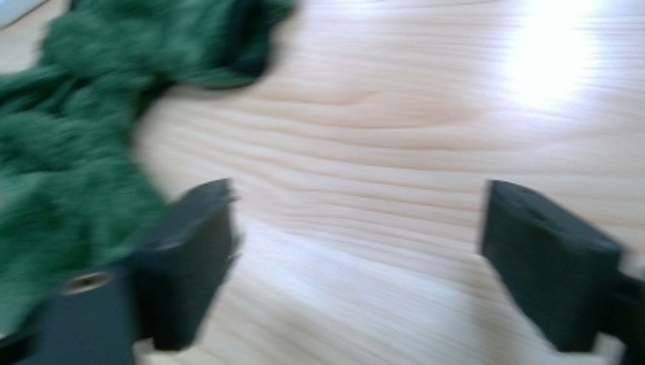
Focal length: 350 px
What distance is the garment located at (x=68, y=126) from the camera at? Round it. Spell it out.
Twenty centimetres
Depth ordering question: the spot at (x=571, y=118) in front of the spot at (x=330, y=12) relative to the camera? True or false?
True
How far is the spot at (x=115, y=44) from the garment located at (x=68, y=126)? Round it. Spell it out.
Six centimetres
